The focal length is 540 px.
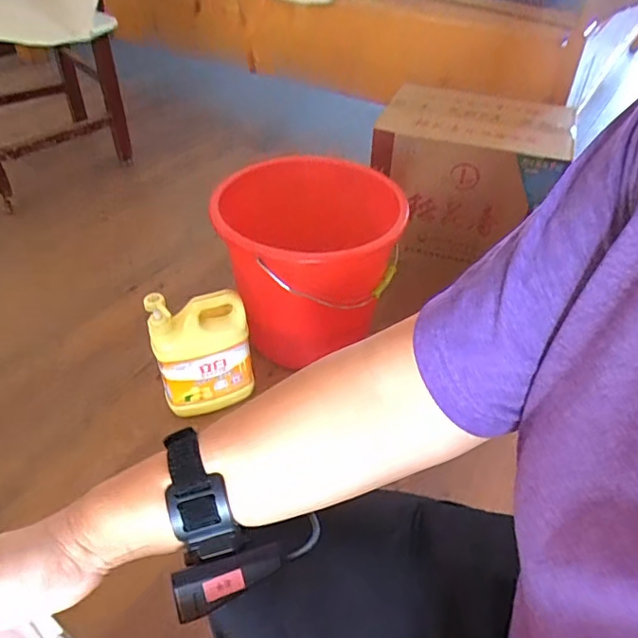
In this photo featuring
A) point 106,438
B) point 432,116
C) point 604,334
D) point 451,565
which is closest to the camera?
point 604,334

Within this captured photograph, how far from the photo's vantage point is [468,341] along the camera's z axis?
284mm

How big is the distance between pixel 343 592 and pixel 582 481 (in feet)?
0.85

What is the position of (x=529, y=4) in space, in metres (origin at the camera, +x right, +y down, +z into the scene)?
(0.500, -0.747, 1.279)

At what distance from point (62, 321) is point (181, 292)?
9.88 inches

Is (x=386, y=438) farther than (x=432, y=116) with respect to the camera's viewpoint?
No

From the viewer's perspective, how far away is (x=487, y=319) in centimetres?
27.8

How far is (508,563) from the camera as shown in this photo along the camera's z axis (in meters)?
0.43

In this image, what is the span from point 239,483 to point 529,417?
173 mm

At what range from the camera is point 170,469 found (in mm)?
333

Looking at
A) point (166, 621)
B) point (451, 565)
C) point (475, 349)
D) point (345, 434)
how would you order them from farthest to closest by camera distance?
point (166, 621), point (451, 565), point (345, 434), point (475, 349)

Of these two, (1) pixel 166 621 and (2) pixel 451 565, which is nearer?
(2) pixel 451 565

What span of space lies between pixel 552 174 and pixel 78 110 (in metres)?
1.48

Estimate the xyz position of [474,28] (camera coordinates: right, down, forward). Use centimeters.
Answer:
(38.9, -72.6, 134.8)

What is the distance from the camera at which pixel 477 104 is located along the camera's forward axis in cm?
118.6

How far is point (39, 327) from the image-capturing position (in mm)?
1118

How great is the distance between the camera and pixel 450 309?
0.30 meters

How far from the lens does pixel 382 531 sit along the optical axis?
0.45m

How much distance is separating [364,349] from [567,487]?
138mm

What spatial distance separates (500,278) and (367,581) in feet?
0.90

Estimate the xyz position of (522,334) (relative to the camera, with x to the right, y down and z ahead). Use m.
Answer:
(0.101, 0.008, 0.267)

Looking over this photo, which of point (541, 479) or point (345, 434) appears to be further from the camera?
point (345, 434)

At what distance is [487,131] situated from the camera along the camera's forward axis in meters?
1.11
